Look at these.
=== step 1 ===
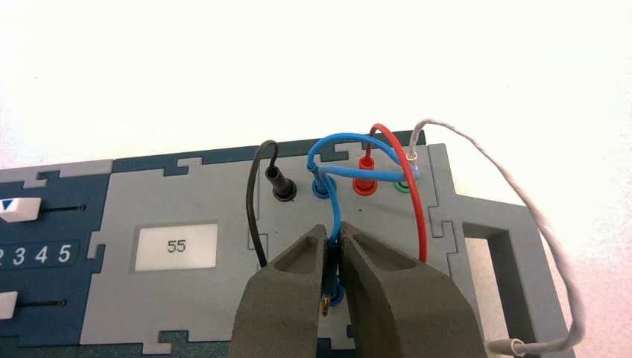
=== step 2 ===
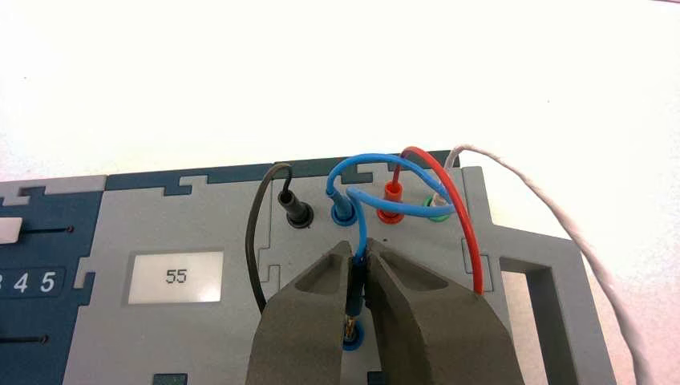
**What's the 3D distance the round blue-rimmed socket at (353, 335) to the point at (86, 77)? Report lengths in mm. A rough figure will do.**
About 369 millimetres apart.

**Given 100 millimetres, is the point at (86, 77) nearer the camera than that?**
No.

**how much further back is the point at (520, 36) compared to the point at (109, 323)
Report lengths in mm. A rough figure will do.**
133 millimetres farther.

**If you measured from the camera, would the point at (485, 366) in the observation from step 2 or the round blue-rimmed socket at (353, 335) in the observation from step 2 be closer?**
Closer: the point at (485, 366) in the observation from step 2

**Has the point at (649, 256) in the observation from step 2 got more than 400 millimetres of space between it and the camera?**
No.

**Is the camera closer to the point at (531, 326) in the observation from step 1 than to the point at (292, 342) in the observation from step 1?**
No.

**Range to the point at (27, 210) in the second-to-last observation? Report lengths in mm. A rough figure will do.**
It's about 193 millimetres away.

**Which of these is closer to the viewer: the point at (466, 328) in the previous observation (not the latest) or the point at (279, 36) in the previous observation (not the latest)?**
The point at (466, 328) in the previous observation (not the latest) is closest.

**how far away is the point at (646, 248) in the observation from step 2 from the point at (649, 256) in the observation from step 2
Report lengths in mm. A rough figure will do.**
My estimate is 6 millimetres.

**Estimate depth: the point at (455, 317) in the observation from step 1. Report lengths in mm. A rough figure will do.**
The point at (455, 317) in the observation from step 1 sits about 71 millimetres away.

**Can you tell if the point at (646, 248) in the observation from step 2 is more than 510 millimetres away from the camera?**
No.

